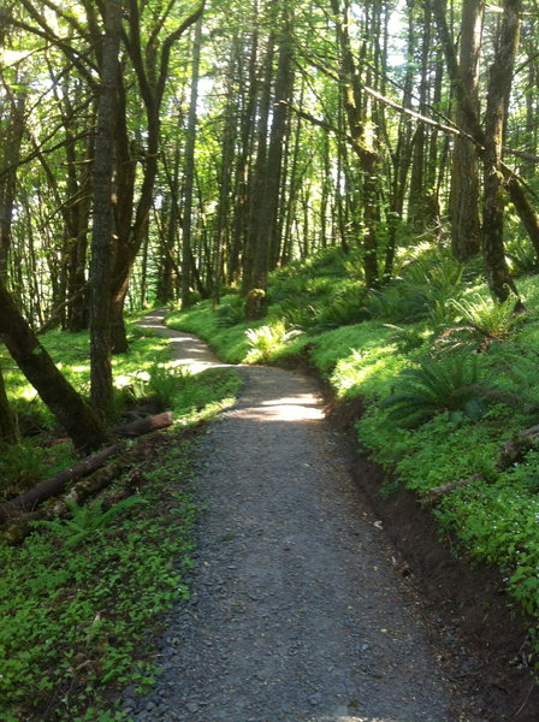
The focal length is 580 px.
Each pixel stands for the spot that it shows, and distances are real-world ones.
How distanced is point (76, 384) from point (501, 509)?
894 cm

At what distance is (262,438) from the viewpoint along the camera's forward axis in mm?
7105

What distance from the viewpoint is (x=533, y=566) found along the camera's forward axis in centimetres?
348

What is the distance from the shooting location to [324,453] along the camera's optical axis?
6.77 m

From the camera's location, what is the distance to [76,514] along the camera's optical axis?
212 inches

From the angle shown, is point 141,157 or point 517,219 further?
point 517,219

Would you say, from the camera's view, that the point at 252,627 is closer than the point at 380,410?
Yes

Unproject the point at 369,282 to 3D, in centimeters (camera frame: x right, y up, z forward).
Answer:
(235, 185, 1352)

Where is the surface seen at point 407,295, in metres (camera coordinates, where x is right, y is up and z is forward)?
(2.65, 1.26, 11.09)

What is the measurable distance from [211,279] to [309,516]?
2962 centimetres

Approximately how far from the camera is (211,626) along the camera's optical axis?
366cm

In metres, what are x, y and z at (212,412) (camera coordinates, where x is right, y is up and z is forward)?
(-0.82, -0.73, 8.29)

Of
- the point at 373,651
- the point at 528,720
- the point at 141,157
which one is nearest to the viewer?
the point at 528,720

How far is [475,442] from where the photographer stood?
17.0ft

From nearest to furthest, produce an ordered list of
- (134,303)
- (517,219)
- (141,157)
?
(141,157) < (517,219) < (134,303)

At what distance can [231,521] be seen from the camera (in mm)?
4977

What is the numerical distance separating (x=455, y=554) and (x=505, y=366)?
2770 mm

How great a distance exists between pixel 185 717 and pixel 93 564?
1.80m

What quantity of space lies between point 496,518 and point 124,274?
28.9 feet

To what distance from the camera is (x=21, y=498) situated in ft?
20.4

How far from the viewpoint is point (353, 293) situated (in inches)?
542

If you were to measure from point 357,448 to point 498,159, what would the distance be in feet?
14.3

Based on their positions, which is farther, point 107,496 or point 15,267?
point 15,267
